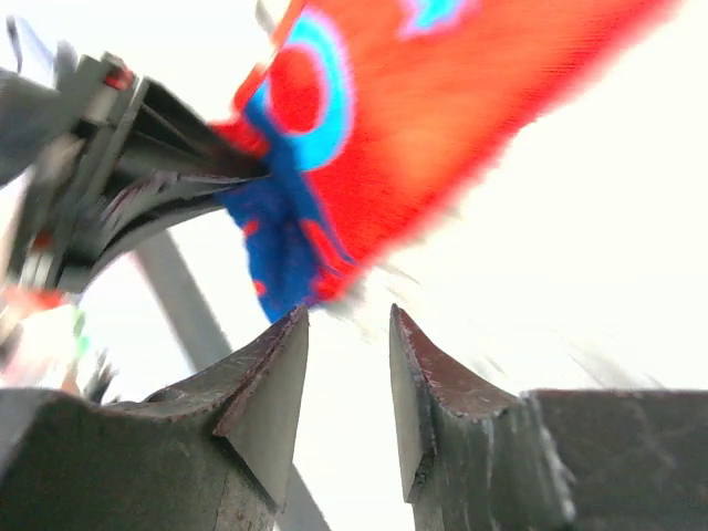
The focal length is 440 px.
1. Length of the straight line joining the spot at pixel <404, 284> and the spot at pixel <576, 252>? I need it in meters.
0.087
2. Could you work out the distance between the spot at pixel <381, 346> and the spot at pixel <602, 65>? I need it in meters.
0.170
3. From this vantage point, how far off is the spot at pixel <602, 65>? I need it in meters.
0.135
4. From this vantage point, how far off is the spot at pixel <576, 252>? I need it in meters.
0.157
